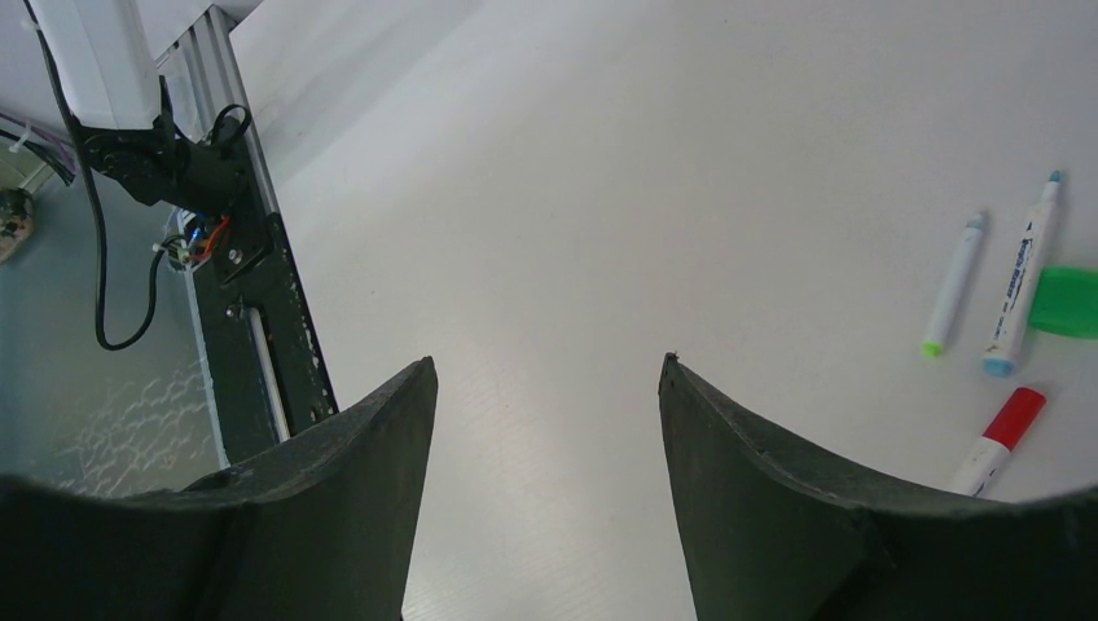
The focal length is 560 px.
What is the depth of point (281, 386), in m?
0.480
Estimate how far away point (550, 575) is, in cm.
34.4
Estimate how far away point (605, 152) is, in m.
0.408
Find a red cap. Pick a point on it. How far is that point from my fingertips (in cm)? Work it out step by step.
Where the fingertips would meet: pixel (547, 374), depth ~ 14.9 cm
Red cap: pixel (1019, 410), depth ~ 26.4 cm
Ahead = object depth - fingertip depth = 26.4 - 14.9 = 11.5 cm
Right of the fingertips ~ 22.5 cm
Down from the fingertips ~ 3.1 cm
Total distance = sqrt(ahead**2 + right**2 + down**2) = sqrt(11.5**2 + 22.5**2 + 3.1**2) = 25.5 cm
